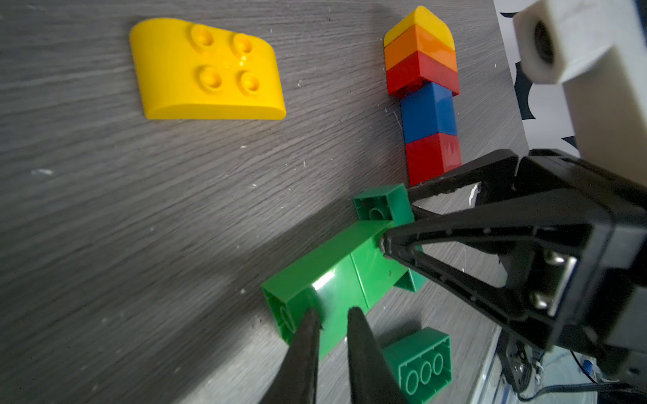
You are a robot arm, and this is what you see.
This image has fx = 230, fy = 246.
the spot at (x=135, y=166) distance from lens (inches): 3
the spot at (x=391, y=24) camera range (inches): 8
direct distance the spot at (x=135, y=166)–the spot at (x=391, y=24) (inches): 8
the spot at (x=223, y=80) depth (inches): 4
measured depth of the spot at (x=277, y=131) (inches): 5
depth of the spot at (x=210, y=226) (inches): 4
